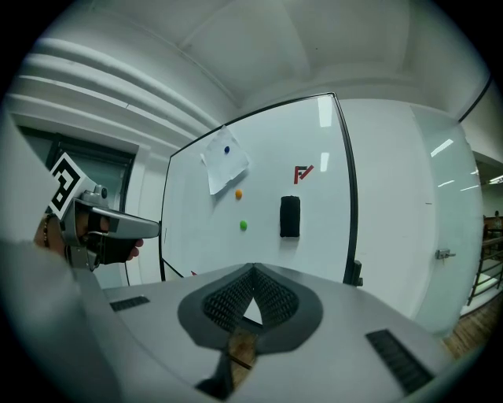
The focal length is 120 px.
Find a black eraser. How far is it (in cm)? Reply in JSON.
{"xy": [291, 203], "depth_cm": 31.7}
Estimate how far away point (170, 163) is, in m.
0.884
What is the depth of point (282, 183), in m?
0.369
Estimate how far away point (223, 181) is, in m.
0.483
